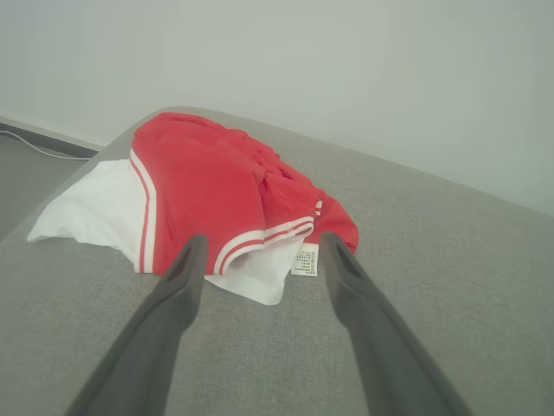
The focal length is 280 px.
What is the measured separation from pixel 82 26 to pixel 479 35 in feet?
2.744

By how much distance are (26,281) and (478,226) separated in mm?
527

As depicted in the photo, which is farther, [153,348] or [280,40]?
[280,40]

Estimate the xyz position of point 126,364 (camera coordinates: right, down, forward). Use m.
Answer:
(-0.032, 0.034, 0.057)

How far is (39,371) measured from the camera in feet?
0.567

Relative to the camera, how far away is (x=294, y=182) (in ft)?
0.944

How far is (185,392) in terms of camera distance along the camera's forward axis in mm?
183

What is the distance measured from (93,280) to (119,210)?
76mm

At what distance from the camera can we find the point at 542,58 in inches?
21.51

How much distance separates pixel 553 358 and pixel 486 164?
21.40 inches

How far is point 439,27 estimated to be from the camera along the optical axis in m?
0.544

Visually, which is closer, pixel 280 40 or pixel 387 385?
pixel 387 385

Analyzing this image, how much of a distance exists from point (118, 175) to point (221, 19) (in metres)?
0.449

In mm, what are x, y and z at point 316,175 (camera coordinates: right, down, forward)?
(54, -44, 397)

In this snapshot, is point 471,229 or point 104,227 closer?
point 104,227

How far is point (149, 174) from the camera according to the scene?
29.2 centimetres

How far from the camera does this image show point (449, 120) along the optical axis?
0.642m

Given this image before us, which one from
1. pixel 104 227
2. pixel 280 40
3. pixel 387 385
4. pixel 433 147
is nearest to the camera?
pixel 387 385

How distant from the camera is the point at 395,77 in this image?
1.992 feet

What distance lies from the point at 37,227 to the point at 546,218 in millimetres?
753

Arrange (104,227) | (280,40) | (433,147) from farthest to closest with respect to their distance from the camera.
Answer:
(433,147)
(280,40)
(104,227)

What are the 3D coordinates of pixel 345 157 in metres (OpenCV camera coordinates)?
(0.112, -0.083, 0.475)

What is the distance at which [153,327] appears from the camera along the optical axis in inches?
2.62
